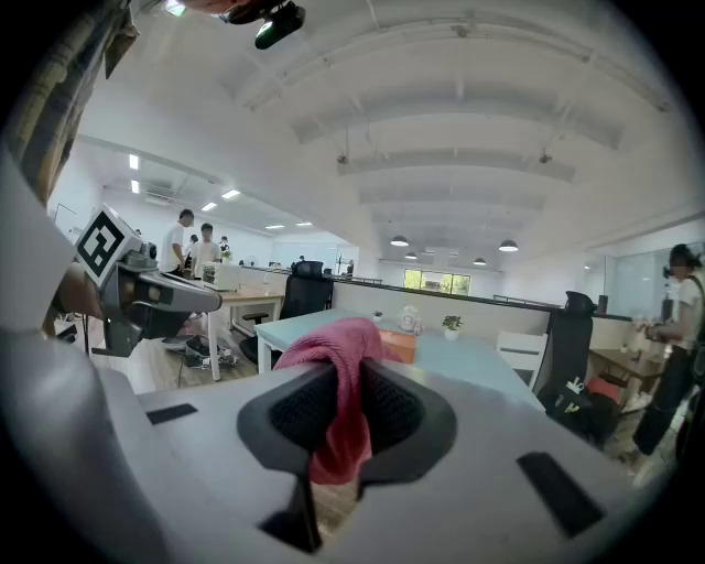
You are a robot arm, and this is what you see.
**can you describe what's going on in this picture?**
a gripper is holding a pinkish-red cloth in front of a light blue table in a big white office. there are desks, black office chairs and a small potted plant around, and a few people are standing in the background. another gripper-like device with a black and white square marker is on the left.

**Can you tell me which is farther away, the box at pixel 399,345 or the cloth at pixel 343,386?**
The box.

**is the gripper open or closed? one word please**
closed

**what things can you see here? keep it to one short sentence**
a cloth, a gripper, tables, chairs, a potted plant, hanging lamps and some people.

